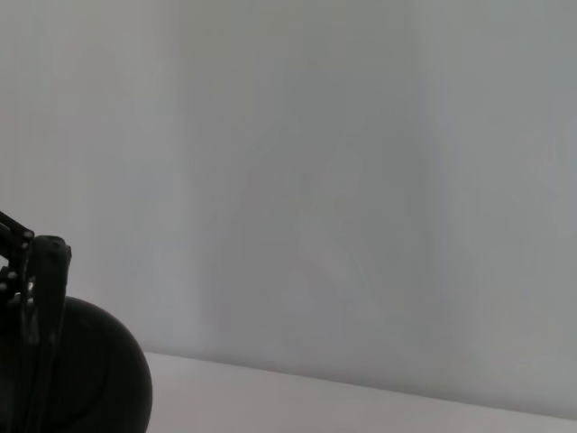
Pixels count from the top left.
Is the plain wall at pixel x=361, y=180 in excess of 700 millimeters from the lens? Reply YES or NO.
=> NO.
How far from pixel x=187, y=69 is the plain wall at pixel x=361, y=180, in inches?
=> Roughly 8.0 inches.
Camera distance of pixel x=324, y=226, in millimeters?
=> Roughly 497 millimeters.
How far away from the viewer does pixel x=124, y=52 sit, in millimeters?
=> The camera is 564 millimeters from pixel x=124, y=52.
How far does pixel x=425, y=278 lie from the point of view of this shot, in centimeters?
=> Its depth is about 46.3 centimeters.
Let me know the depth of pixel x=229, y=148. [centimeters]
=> Around 52.7 centimeters.
